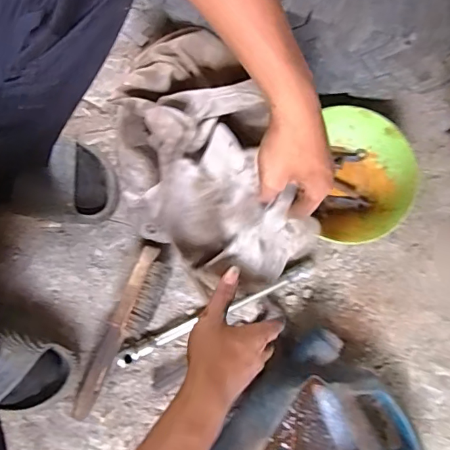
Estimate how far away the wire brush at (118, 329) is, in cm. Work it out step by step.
Edge pixels: (163, 243), (83, 419)
True size parallel to the image plane ≈ 26.8 cm
Apparent size = √((163 - 83)² + (419 - 243)²) = 193 px
Focal length ≈ 470 px
Distance = focal length · true size / apparent size = 470 · 26.8 / 193 = 65.3 cm
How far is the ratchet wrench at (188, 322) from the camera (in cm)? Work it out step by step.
Edge pixels: (117, 359), (314, 261)
True size parallel to the image plane ≈ 31.1 cm
Apparent size = √((314 - 117)² + (359 - 261)²) = 220 px
Distance = focal length · true size / apparent size = 470 · 31.1 / 220 = 66.4 cm
